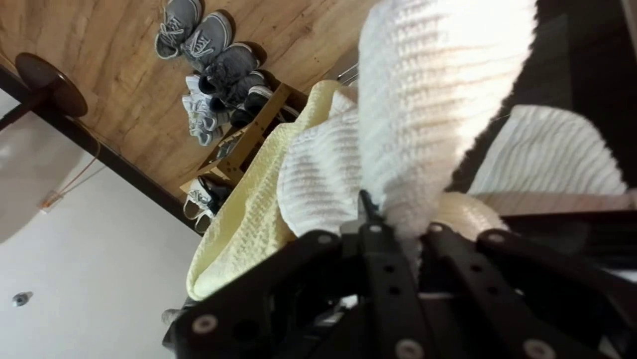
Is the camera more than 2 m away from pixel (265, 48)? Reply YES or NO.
NO
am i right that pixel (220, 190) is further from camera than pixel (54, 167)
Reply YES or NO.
NO
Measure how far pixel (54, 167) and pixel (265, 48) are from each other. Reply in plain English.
The 3D distance between pixel (54, 167) and pixel (265, 48) comes to 1.66 m.
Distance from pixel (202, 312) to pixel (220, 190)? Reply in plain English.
A string stretched from pixel (220, 190) to pixel (202, 312) would measure 1.04 m.
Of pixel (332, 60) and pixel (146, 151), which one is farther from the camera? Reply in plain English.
Comparing pixel (332, 60) and pixel (146, 151), the more distant object is pixel (146, 151).
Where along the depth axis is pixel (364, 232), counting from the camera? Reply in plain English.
Pixel (364, 232) lies at roughly 0.13 m from the camera.
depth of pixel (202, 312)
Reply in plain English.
From where the picture was taken, pixel (202, 312) is about 0.09 m away.
